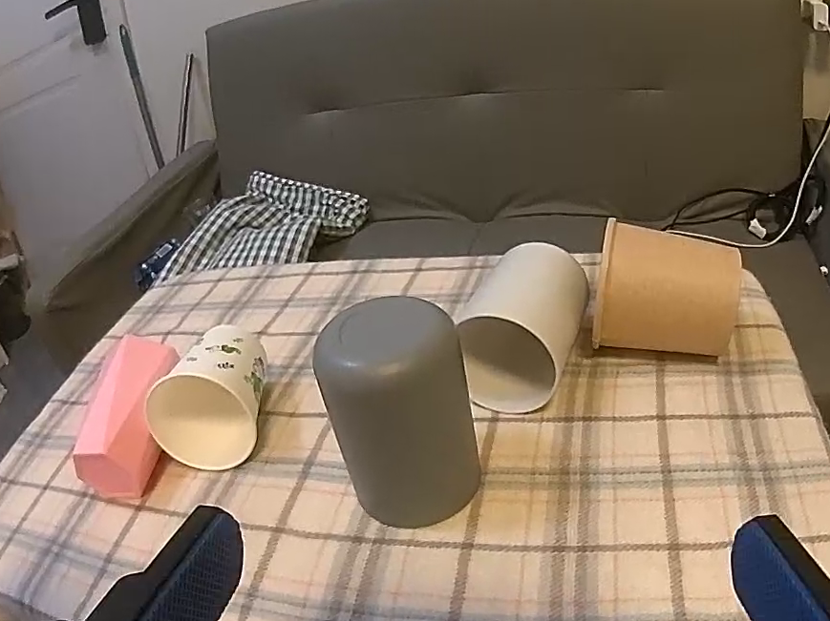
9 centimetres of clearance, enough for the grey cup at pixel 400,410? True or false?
true
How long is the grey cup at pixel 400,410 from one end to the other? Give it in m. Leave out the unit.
0.115
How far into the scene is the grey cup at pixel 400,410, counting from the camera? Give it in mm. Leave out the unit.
248
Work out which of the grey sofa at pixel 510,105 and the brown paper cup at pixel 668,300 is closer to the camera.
brown paper cup
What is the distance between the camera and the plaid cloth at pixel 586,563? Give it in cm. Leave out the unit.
26.4
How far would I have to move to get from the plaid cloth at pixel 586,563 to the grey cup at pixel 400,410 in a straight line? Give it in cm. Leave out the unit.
11.5
